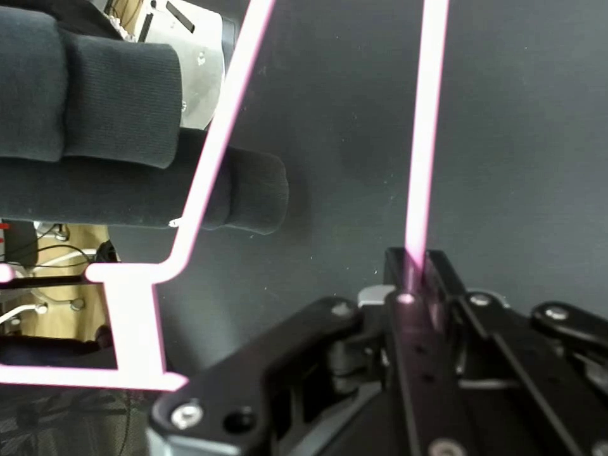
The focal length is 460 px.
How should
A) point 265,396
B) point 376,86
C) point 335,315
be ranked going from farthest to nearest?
point 376,86 → point 335,315 → point 265,396

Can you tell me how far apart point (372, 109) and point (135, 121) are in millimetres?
237

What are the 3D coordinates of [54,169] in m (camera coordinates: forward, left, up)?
(0.286, 0.148, 0.035)

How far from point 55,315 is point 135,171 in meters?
3.001

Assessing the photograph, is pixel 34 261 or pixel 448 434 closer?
pixel 448 434

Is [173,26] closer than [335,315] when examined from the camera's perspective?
No

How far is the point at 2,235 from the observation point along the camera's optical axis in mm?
2364

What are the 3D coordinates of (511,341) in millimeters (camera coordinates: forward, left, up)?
(99, -46, -25)

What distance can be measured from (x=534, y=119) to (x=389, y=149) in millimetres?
130

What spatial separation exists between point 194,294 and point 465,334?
0.577 m

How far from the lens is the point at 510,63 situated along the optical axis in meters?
0.348

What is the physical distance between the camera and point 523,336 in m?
0.101

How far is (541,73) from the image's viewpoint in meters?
0.332

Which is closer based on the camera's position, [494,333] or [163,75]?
[494,333]

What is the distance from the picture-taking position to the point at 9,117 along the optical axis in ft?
0.788

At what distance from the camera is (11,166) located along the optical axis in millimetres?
273

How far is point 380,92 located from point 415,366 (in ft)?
1.249

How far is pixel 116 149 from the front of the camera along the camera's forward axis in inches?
11.19

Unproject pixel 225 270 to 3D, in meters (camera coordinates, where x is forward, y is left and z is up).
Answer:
(0.610, 0.100, -0.055)

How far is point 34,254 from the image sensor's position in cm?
257.1

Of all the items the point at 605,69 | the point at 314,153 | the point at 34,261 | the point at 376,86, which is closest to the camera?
the point at 605,69

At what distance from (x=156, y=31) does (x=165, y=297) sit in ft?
1.325

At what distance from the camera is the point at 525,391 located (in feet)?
0.279
